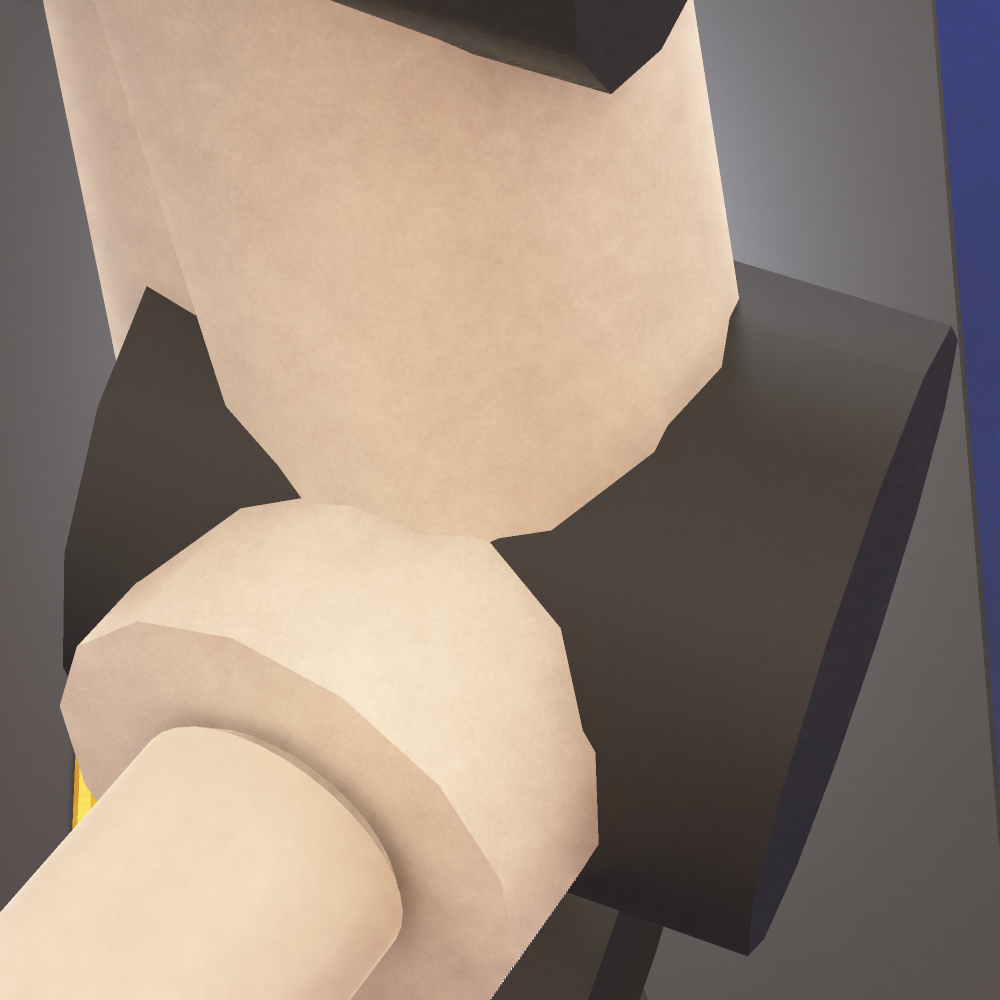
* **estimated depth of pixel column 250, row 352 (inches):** 15.1
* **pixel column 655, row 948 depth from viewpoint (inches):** 27.1
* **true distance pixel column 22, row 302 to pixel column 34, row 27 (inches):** 5.3
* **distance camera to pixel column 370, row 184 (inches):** 13.8
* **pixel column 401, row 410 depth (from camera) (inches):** 14.8
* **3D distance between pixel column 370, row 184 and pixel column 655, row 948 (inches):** 14.8
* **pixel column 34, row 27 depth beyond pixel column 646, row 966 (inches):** 12.7
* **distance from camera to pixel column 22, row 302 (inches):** 36.3
